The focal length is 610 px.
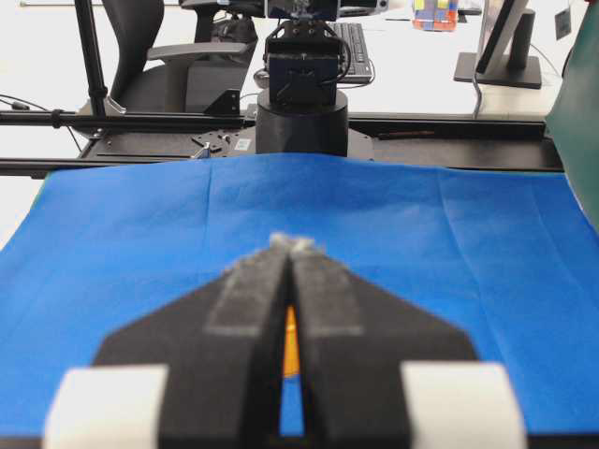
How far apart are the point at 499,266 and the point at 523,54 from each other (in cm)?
82.2

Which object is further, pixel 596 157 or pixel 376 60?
pixel 376 60

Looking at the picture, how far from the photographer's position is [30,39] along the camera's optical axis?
2.026 meters

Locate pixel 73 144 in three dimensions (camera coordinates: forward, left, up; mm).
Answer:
(909, 332, 132)

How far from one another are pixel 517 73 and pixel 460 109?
0.246 m

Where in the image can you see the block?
(289, 341)

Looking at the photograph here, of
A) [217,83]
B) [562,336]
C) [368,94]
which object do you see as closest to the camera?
[562,336]

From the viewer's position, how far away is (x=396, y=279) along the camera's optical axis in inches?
24.82

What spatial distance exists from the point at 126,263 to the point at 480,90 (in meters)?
0.816

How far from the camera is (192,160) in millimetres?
830

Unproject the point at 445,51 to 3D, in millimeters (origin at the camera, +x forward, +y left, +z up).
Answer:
(1440, -356, 429)

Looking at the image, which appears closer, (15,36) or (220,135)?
(220,135)

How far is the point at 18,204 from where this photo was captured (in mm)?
748

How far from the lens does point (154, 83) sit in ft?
5.274

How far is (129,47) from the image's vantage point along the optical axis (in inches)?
62.38

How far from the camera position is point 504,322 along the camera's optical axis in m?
0.576

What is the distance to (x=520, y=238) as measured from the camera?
27.68 inches

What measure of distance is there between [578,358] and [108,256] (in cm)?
47.4
